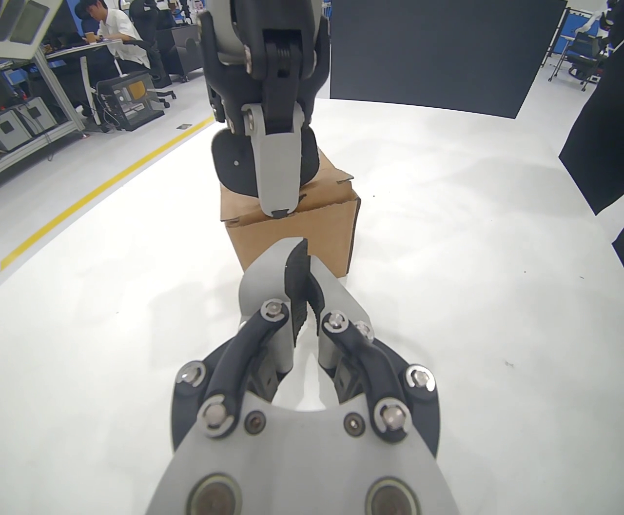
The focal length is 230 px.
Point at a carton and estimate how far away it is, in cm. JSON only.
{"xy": [313, 230], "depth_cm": 15.9}
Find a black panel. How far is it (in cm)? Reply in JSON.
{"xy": [438, 53], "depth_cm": 75.7}
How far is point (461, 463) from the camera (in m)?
0.119
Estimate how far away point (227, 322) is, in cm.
18.6
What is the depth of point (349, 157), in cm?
34.2
